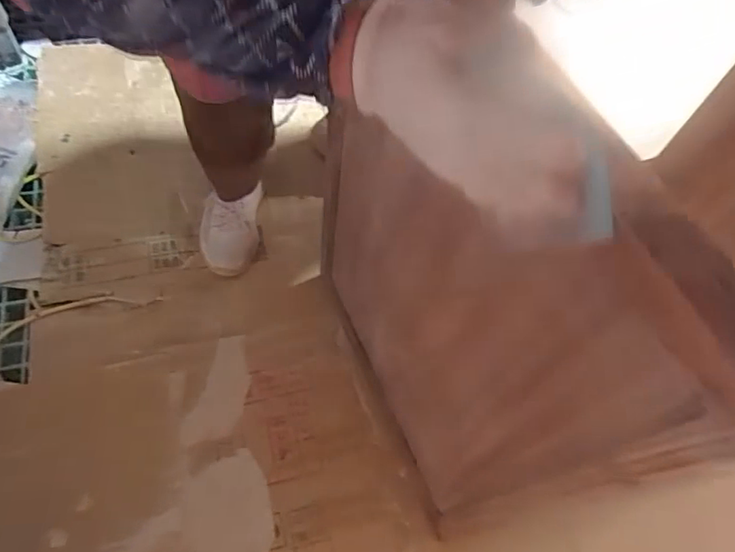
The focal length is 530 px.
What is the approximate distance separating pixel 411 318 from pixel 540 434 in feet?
0.77

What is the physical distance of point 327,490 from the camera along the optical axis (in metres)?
0.78

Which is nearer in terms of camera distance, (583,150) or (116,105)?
(583,150)

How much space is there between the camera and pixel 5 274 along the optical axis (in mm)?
950

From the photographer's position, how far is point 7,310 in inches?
33.52

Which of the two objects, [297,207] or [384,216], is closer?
[384,216]

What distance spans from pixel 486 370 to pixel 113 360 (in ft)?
2.18

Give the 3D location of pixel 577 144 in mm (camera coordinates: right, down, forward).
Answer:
(100, -64, 267)

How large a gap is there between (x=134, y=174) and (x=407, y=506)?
786 mm

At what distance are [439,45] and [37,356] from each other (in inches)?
32.40

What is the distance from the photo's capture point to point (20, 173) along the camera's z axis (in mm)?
978

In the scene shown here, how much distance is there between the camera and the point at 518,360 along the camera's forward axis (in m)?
0.42

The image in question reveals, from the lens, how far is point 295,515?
756 millimetres

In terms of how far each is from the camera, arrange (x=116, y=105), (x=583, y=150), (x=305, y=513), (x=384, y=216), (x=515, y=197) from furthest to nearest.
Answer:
(x=116, y=105) → (x=305, y=513) → (x=384, y=216) → (x=515, y=197) → (x=583, y=150)

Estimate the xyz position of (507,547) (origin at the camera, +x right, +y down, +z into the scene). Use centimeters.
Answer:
(19.4, 38.2, 76.4)

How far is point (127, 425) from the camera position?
2.709 feet

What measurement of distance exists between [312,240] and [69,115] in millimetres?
570

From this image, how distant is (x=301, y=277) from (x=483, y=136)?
756 millimetres

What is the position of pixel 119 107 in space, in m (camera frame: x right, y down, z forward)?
(-0.531, -0.360, 1.102)

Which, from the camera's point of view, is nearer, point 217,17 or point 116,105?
point 217,17

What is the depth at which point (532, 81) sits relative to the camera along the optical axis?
273 mm

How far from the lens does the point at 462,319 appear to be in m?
0.49

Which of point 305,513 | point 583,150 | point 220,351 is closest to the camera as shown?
point 583,150
